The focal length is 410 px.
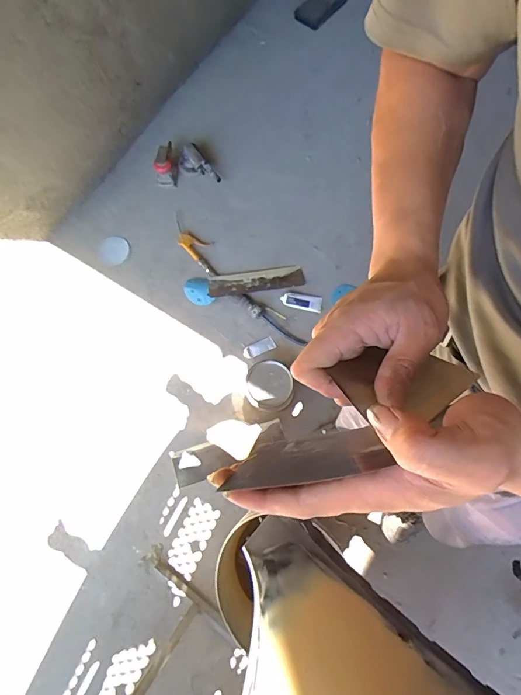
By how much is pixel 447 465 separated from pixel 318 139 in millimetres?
1656

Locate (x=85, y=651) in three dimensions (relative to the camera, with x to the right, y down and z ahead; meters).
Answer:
(-0.481, 0.836, 1.122)

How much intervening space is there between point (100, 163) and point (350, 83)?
1.060 metres

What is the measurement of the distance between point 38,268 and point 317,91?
1249mm

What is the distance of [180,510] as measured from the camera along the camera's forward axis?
3.960ft

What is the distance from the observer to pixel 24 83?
1.076 meters

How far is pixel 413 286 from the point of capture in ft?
0.881

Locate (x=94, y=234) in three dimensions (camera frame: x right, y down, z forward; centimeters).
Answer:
(-56.9, -38.9, 140.3)

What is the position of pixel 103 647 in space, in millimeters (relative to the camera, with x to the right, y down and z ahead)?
(-431, 825, 1121)

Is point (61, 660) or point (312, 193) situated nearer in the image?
point (61, 660)

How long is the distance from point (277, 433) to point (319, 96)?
1348 mm

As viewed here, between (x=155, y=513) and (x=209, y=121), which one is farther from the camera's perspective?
(x=209, y=121)

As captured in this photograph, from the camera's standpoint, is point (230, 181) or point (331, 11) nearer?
point (230, 181)

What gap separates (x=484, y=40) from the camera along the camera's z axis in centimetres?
27.8

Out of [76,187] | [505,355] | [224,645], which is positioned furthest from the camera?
[76,187]

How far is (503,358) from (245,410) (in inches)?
41.24

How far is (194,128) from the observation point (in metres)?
1.515

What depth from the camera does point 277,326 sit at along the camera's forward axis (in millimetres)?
1345

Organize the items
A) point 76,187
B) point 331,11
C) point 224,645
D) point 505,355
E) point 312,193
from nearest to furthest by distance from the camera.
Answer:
point 505,355
point 224,645
point 76,187
point 312,193
point 331,11

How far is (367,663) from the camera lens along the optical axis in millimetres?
566

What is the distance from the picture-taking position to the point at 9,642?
1.108 metres

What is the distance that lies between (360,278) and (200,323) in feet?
1.855

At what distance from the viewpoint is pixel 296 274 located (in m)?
1.413
